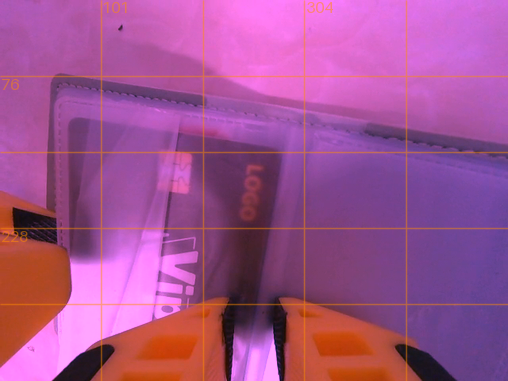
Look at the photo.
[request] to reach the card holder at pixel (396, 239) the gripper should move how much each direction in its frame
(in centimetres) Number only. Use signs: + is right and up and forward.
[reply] [+3.4, +3.0, -0.6]
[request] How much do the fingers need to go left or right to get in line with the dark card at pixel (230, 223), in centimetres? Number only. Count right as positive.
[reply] -0.7
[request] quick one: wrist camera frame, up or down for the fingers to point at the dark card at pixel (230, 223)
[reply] up
